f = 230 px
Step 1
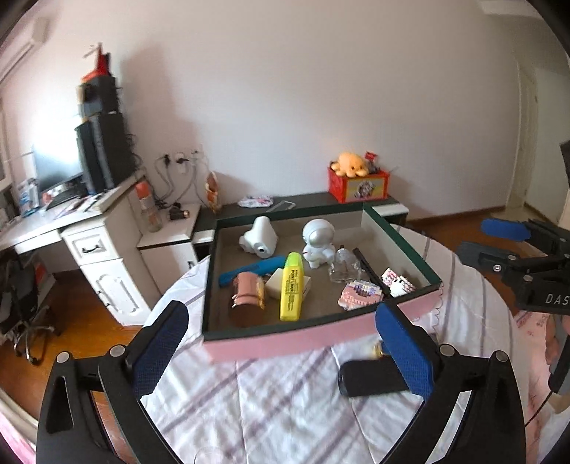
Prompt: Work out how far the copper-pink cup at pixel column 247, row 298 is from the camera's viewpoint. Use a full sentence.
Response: Relative to the camera, the copper-pink cup at pixel column 247, row 298 sits at a depth of 23.8 cm.

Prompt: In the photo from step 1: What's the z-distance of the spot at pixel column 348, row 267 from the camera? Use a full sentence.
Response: The scene depth at the spot at pixel column 348, row 267 is 31.3 cm.

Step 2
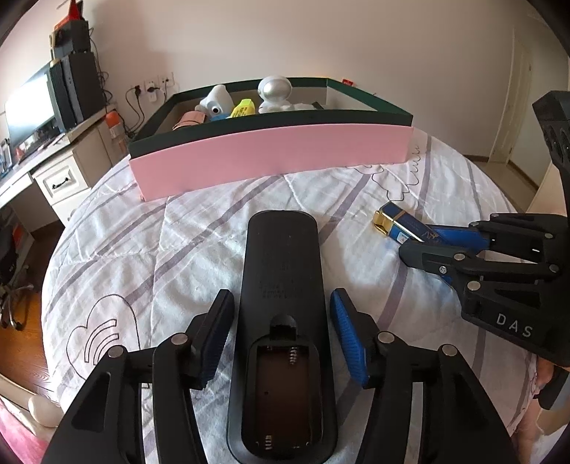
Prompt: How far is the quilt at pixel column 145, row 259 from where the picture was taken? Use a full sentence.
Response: The distance from the camera to the quilt at pixel column 145, row 259 comes out to 12.9 cm.

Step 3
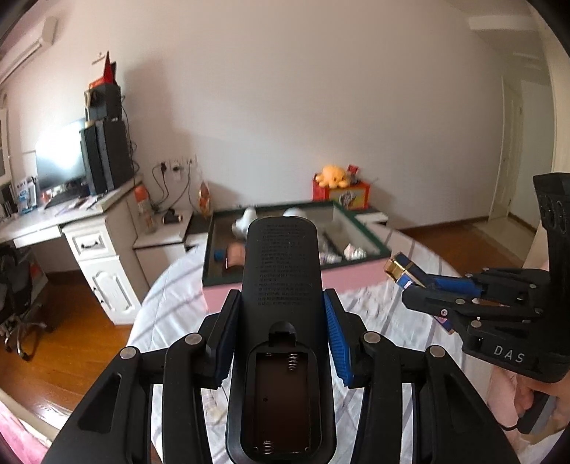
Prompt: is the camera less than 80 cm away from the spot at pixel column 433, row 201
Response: No

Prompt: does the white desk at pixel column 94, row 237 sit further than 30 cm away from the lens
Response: Yes

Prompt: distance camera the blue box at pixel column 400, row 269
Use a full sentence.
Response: Along the camera's viewing axis, the blue box at pixel column 400, row 269 is 15.2 cm out.

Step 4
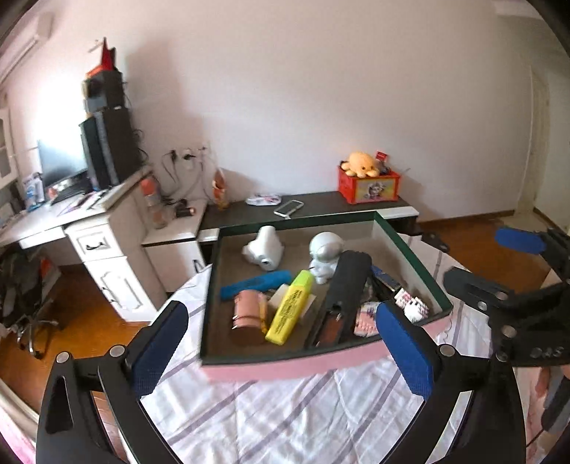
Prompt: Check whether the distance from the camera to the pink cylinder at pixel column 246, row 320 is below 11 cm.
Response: No

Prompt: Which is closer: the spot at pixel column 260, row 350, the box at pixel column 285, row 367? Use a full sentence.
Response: Between the spot at pixel column 260, row 350 and the box at pixel column 285, row 367, the lens is nearest to the box at pixel column 285, row 367.

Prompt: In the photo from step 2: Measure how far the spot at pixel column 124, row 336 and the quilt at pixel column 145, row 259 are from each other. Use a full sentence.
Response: The distance separating the spot at pixel column 124, row 336 and the quilt at pixel column 145, row 259 is roughly 5.4 cm.

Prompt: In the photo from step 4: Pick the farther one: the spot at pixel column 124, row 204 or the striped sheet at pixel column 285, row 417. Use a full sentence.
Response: In terms of distance to the camera, between the spot at pixel column 124, row 204 and the striped sheet at pixel column 285, row 417 the larger belongs to the spot at pixel column 124, row 204.

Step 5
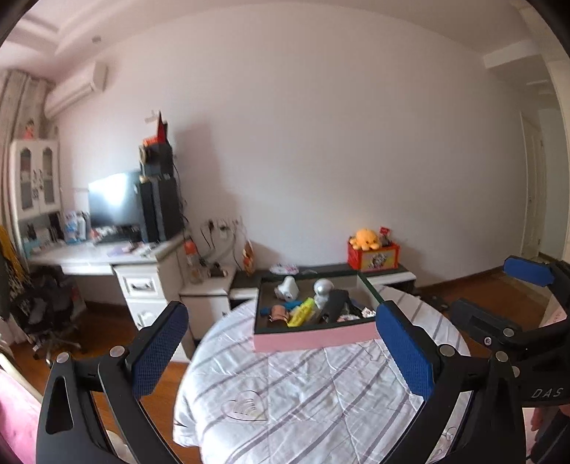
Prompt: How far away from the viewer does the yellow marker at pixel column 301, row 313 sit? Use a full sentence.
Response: The yellow marker at pixel column 301, row 313 appears at a camera distance of 45.3 cm.

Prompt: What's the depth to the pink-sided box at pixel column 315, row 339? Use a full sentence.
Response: The depth of the pink-sided box at pixel column 315, row 339 is 38.7 cm.

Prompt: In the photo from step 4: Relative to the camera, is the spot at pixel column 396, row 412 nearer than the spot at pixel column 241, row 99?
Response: Yes

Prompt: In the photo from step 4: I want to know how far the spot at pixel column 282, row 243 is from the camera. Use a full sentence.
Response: The scene depth at the spot at pixel column 282, row 243 is 38.2 cm.

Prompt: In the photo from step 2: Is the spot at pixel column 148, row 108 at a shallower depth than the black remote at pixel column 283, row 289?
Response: No

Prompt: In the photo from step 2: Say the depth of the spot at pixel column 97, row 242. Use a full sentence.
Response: The spot at pixel column 97, row 242 appears at a camera distance of 13.8 cm.

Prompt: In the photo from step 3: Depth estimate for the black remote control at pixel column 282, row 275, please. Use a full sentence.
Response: The black remote control at pixel column 282, row 275 appears at a camera distance of 11.2 cm.

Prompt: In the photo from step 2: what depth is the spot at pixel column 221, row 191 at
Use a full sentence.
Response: The spot at pixel column 221, row 191 has a depth from the camera of 18.1 cm.

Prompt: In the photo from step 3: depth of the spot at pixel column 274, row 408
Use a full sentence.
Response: The spot at pixel column 274, row 408 sits 6.5 cm from the camera.

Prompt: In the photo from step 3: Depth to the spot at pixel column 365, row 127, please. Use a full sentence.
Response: The camera is separated from the spot at pixel column 365, row 127 by 136.4 cm.

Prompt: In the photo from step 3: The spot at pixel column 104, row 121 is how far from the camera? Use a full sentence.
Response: The distance from the camera to the spot at pixel column 104, row 121 comes out to 72.6 cm.

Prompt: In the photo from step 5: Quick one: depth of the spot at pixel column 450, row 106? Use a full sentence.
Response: The distance from the camera to the spot at pixel column 450, row 106 is 138.1 cm.

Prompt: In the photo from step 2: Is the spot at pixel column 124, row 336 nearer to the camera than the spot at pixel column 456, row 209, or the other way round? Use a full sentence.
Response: In the depth comparison of the spot at pixel column 456, row 209 and the spot at pixel column 124, row 336, the closer one is the spot at pixel column 124, row 336.

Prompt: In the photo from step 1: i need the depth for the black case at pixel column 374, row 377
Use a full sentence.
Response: Measured from the camera, the black case at pixel column 374, row 377 is 17.8 cm away.

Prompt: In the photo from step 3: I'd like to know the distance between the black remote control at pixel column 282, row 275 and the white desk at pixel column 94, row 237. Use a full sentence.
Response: Taking depth into account, the black remote control at pixel column 282, row 275 and the white desk at pixel column 94, row 237 are 104.7 cm apart.

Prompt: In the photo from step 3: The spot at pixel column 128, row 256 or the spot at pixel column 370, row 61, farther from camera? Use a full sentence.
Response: In terms of distance to the camera, between the spot at pixel column 128, row 256 and the spot at pixel column 370, row 61 the larger belongs to the spot at pixel column 370, row 61.

